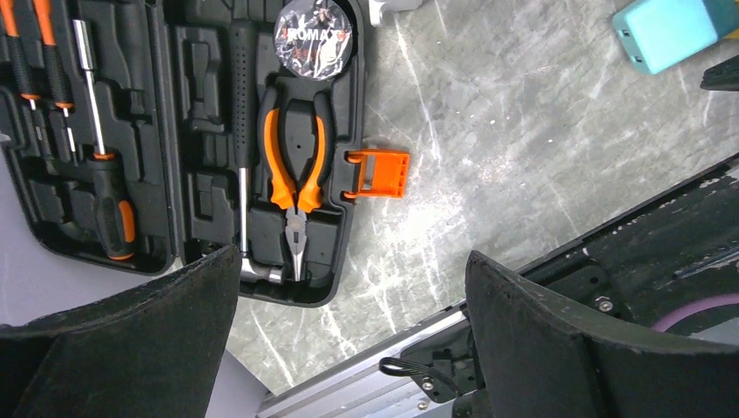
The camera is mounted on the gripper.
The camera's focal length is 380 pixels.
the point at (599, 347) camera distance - 0.063 meters
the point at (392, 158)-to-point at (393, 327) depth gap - 0.073 meters
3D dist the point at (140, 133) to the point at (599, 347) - 0.334 meters
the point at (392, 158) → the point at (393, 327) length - 0.169 meters
